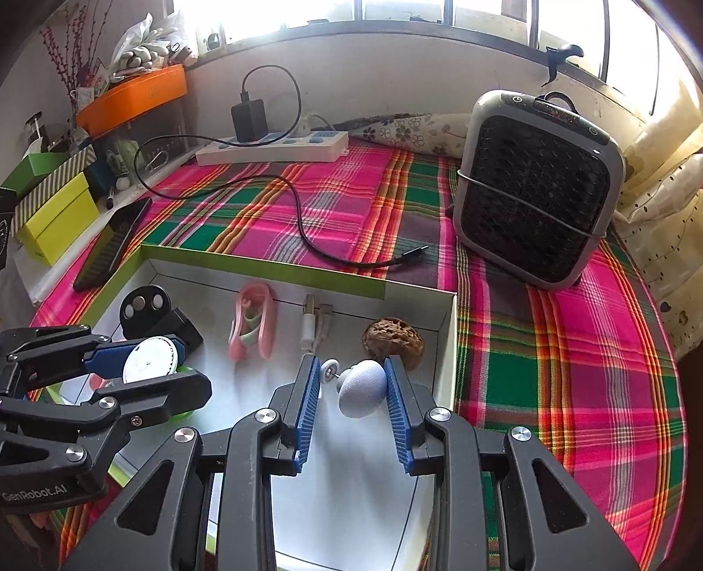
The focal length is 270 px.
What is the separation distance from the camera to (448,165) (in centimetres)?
33.8

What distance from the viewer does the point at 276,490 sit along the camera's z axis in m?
0.098

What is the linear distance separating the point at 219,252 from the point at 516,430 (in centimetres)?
23.5

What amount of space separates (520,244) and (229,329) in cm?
20.6

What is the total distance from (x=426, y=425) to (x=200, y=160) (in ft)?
1.598

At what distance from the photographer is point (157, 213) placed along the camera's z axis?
28.2cm

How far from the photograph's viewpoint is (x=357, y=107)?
1.259 feet

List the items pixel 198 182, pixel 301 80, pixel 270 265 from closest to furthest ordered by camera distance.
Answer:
pixel 270 265 → pixel 198 182 → pixel 301 80

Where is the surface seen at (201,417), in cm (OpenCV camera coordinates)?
(-8.3, 7.2, 12.1)

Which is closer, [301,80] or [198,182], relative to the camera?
[198,182]

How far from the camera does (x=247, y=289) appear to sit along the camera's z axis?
0.159 metres

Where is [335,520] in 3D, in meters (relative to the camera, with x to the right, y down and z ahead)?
(-0.007, 0.106, 0.089)

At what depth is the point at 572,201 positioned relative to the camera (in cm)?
12.2

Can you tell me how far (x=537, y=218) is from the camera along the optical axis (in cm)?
14.6

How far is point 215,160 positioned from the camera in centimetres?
37.2

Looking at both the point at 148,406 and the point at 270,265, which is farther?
the point at 270,265

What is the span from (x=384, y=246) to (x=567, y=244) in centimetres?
14.0
